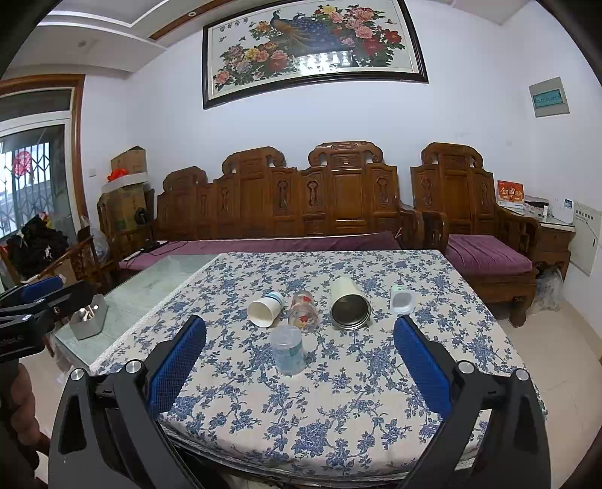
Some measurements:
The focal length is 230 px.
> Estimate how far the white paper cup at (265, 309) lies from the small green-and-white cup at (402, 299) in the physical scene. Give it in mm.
327
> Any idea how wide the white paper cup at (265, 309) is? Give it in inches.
2.5
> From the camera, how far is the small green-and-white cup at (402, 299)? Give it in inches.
20.3
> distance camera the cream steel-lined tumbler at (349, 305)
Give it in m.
0.518
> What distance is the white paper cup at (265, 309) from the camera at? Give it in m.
0.521
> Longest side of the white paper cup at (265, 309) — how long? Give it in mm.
99
